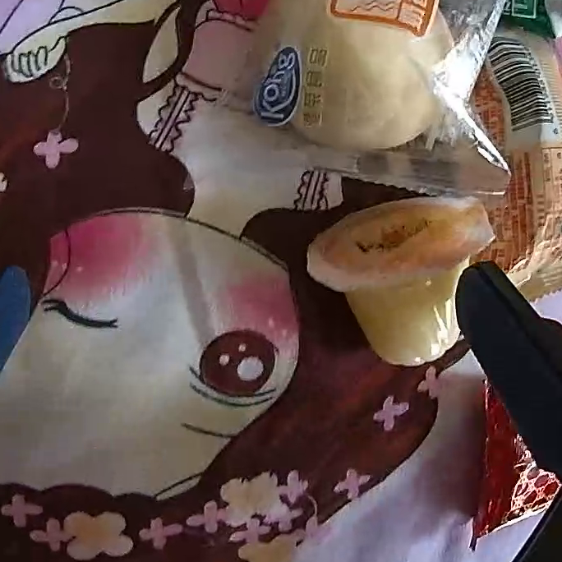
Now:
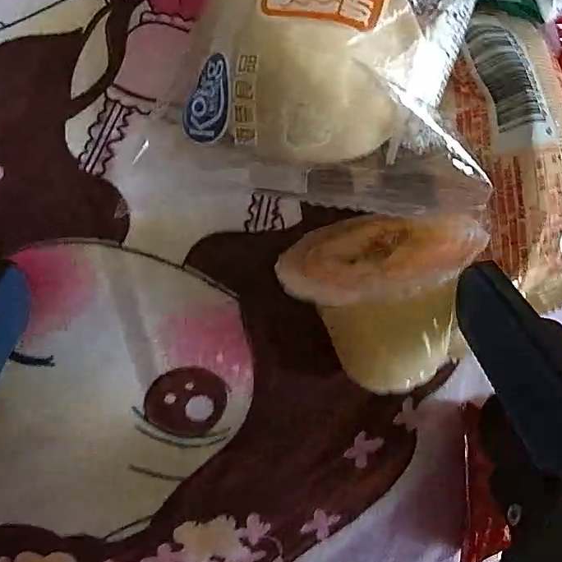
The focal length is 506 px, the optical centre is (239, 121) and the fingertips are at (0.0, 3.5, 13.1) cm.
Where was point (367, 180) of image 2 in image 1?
[402, 165]
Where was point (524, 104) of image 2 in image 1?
[535, 107]
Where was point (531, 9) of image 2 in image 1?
[545, 26]
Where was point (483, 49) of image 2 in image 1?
[502, 58]
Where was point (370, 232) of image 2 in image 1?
[394, 219]
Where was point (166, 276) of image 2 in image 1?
[224, 246]
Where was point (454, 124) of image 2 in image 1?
[479, 120]
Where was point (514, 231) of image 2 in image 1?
[523, 215]
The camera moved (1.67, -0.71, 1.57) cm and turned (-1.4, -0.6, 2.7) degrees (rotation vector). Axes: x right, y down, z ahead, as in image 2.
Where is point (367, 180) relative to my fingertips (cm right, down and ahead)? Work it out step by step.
Match in image 1: (402, 165)
Lens distortion: too large to triangulate
Depth ~ 11.1 cm
Right of the camera = (x - centre x) * depth / focal length = (367 - 239) * 11.1 / 506 = 2.8 cm
Down from the camera = (y - centre y) * depth / focal length = (180 - 121) * 11.1 / 506 = 1.3 cm
From the fingertips = (right, down, depth) - fingertips = (2.8, 1.3, 11.1) - (0.0, 3.5, 13.1) = (2.8, -2.2, -2.0) cm
Between the fingers? no
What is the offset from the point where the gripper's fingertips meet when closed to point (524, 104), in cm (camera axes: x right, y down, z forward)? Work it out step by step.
Match in image 1: (535, 107)
Lens distortion: too large to triangulate
Depth ~ 11.6 cm
Right of the camera ~ 7.4 cm
Down from the camera ~ -0.4 cm
From the fingertips = (right, down, depth) - fingertips = (7.4, -0.4, 11.6) - (0.0, 3.5, 13.1) = (7.4, -3.9, -1.5) cm
Between the fingers? no
